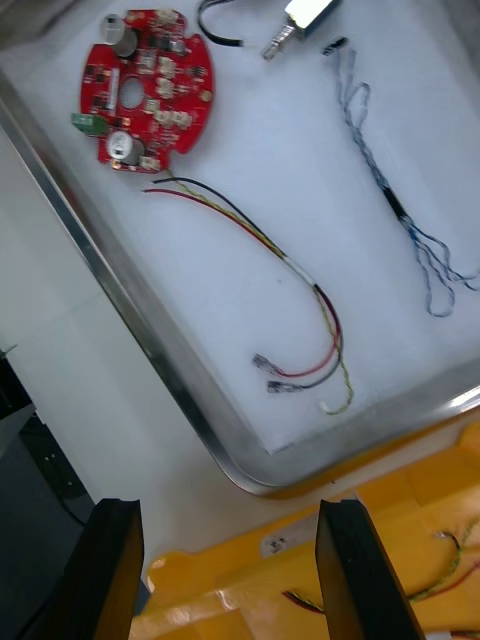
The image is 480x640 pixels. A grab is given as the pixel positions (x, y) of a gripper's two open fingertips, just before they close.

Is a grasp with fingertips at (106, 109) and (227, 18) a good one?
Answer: No

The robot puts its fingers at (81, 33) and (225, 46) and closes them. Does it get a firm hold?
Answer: Yes

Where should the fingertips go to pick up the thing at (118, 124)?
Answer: [[94, 37], [235, 48]]

